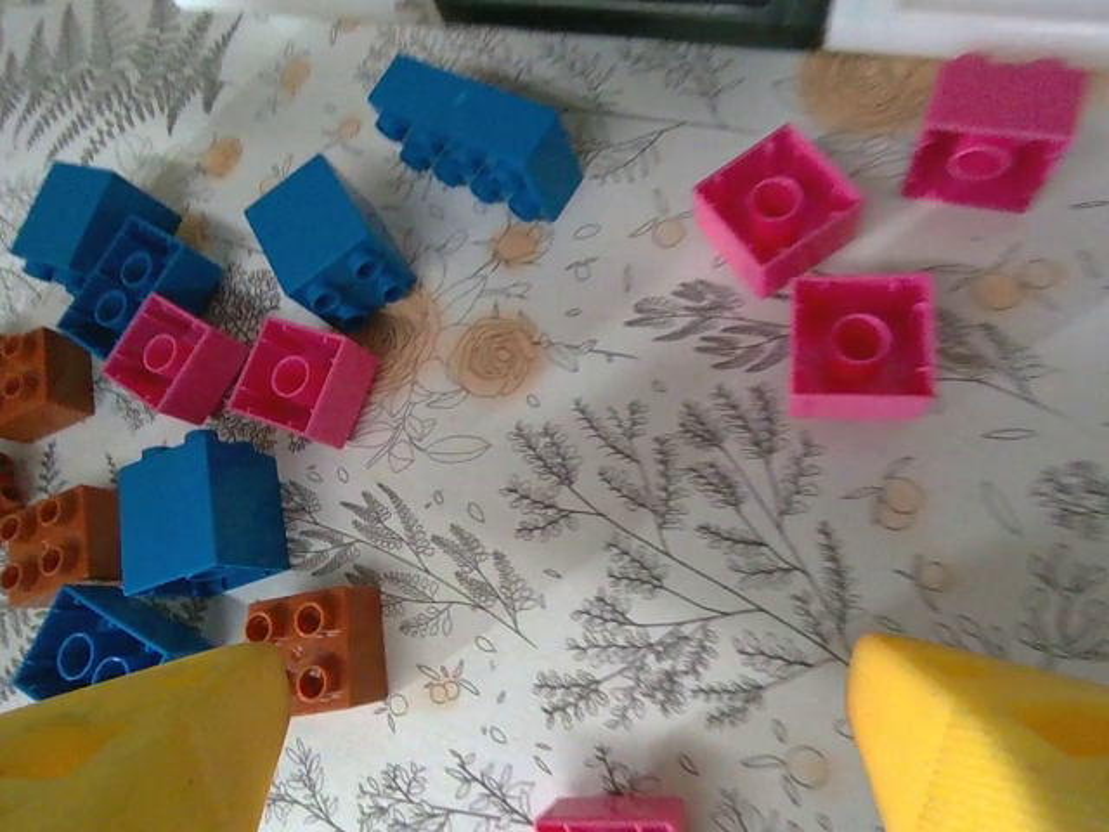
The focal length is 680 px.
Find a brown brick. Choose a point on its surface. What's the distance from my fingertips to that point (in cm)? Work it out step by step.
Where the fingertips would meet: at (568, 673), depth ≈ 9.3 cm
Brown brick: at (44, 368), depth ≈ 23.6 cm
Forward = object depth - fingertip depth = 23.6 - 9.3 = 14.3 cm
Right of the fingertips ≈ -18.3 cm
Down from the fingertips ≈ -5.2 cm
Distance = √(forward² + right² + down²) = √(14.3² + (-18.3)² + (-5.2)²) = 23.8 cm
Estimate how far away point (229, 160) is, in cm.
26.6
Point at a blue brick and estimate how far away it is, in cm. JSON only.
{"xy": [498, 143], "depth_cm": 19.3}
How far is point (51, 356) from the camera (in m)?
0.241
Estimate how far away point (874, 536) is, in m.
0.168
